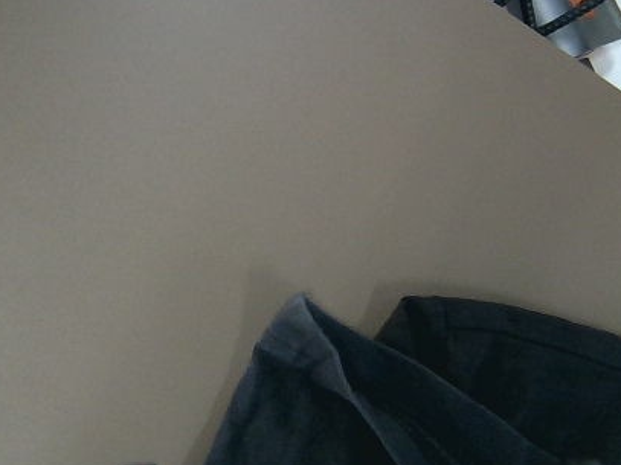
> When you look at this photo, can you tell me which of the two, the point at <516, 269> or the point at <133, 336>, is positioned farther away from the camera that took it?
the point at <516, 269>
> Depth to the point at <150, 70>, please.
0.262 m
> What's the length of the vector from the point at <93, 302> to the point at <133, 336>?
0.018 m
> Please report the distance between the lens and the point at <521, 455>.
0.260 m
> Report the depth value at the point at <186, 343>.
0.247 m
> I want to know how far the point at <19, 22> is from the camera.
0.250 m
> The point at <19, 22> is how far from the point at <521, 455>?
0.238 m
